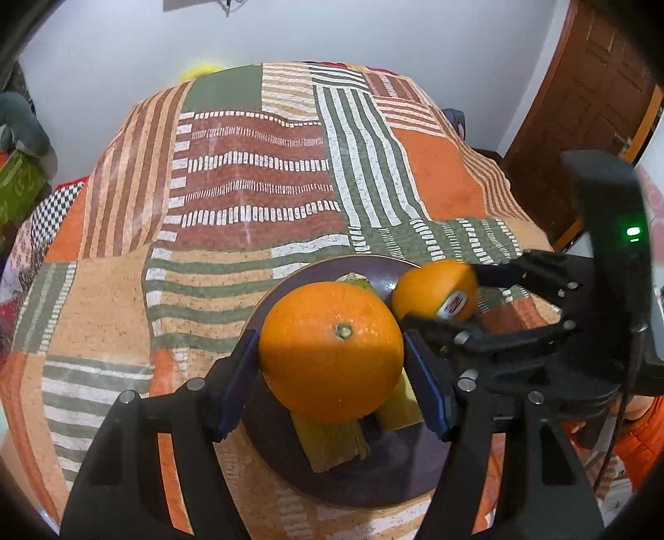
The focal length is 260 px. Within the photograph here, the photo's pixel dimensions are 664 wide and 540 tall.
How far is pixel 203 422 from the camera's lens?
2.24 inches

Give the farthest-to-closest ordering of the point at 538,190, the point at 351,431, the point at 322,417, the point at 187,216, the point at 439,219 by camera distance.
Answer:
the point at 538,190, the point at 439,219, the point at 187,216, the point at 351,431, the point at 322,417

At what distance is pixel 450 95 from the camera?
3.785 ft

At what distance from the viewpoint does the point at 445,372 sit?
0.256 ft

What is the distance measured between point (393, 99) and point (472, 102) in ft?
4.549

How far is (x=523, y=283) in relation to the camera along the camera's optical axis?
14.3 cm

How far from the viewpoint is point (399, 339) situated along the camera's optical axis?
0.346 feet

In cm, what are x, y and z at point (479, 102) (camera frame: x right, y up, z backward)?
(97.8, 110.2, -122.7)

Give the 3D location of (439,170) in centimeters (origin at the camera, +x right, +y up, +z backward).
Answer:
(14.9, 13.5, -31.6)

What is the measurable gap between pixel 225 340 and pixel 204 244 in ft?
0.315

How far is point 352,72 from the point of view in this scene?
39.5cm

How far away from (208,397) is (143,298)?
16.6 cm

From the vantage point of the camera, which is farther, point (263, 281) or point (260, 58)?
point (260, 58)

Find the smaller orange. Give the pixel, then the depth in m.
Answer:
[435, 288], 0.154 m

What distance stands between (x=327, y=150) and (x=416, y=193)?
0.408 ft

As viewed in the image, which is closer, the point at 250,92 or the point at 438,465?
the point at 438,465

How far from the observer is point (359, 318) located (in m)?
0.101

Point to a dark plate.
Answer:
(398, 270)

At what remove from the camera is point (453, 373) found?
0.254ft

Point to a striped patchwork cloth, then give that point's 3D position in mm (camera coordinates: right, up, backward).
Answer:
[257,183], at (-80, 89, -253)
